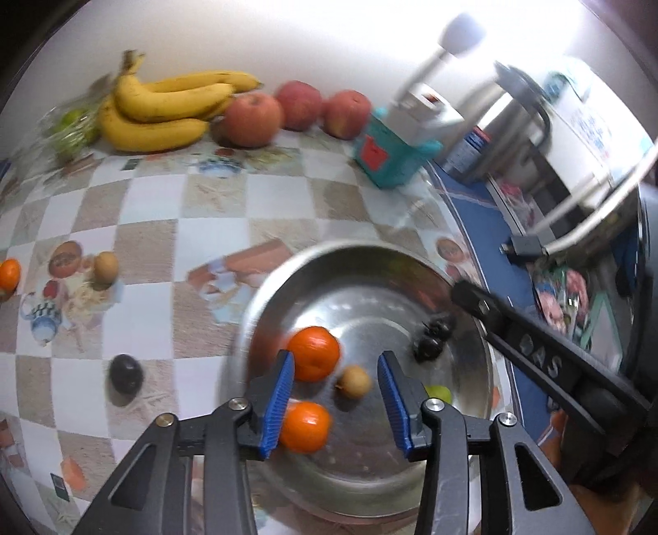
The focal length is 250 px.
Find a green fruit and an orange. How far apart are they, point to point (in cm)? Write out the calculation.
Green fruit: pixel (444, 392), depth ≈ 18.2 cm
Orange: pixel (316, 350), depth ≈ 15.9 cm
Difference across the image ≈ 11.2 cm
Depth difference = 18.2 − 15.9 = 2.3 cm
Straight-line distance = √(difference across the image² + depth difference²) = √(11.2² + 2.3²) = 11.4 cm
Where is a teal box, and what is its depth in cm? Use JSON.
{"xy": [389, 162], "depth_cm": 27.0}
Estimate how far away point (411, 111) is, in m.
0.19
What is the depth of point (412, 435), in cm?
6.5
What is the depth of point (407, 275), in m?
0.24
